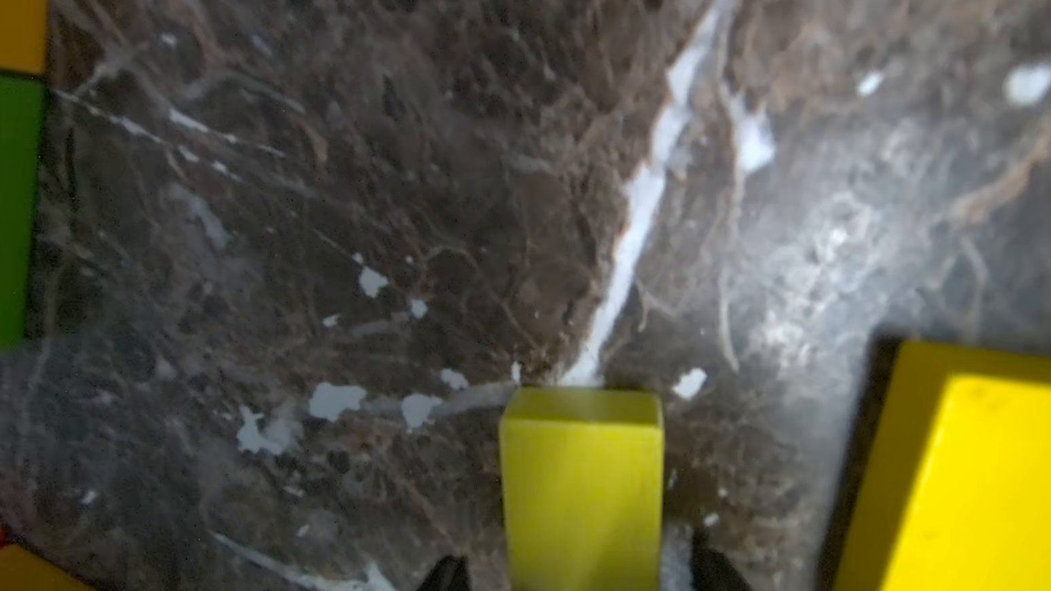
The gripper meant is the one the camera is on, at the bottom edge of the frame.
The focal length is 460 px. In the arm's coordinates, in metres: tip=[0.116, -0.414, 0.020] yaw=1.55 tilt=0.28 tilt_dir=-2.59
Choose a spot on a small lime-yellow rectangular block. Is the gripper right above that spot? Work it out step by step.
Small lime-yellow rectangular block: pixel (579, 470)
Spot straight below the gripper: (575, 572)
Error right in the picture ≈ 0.002 m
Error up in the picture ≈ 0.029 m
Picture right, in the arm's axes = (cos(yaw), sin(yaw)) = (cos(1.55), sin(1.55)) = (0.021, 1.000)
Picture up, in the arm's axes = (-sin(yaw), cos(yaw)) = (-1.000, 0.021)
Move = error right × picture right + error up × picture up = 0.002 × (0.021, 1.000) + 0.029 × (-1.000, 0.021) = (-0.029, 0.003) m
Goal = tip + move = (0.116, -0.414) + (-0.029, 0.003) = (0.087, -0.411) m
Distance to move = √((-0.029)² + 0.003²) = 0.029 m
Lined up (within 0.02 m)? 0.029 ≥ 0.02, so no
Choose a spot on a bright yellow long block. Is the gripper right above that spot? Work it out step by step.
Bright yellow long block: pixel (977, 539)
Spot straight below the gripper: (575, 572)
Error right in the picture ≈ 0.066 m
Error up in the picture ≈ 0.022 m
Picture right, in the arm's axes = (cos(yaw), sin(yaw)) = (cos(1.55), sin(1.55)) = (0.021, 1.000)
Picture up, in the arm's axes = (-sin(yaw), cos(yaw)) = (-1.000, 0.021)
Move = error right × picture right + error up × picture up = 0.066 × (0.021, 1.000) + 0.022 × (-1.000, 0.021) = (-0.021, 0.066) m
Goal = tip + move = (0.116, -0.414) + (-0.021, 0.066) = (0.095, -0.348) m
Distance to move = √((-0.021)² + 0.066²) = 0.069 m
Lined up (within 0.02 m)? 0.069 ≥ 0.02, so no
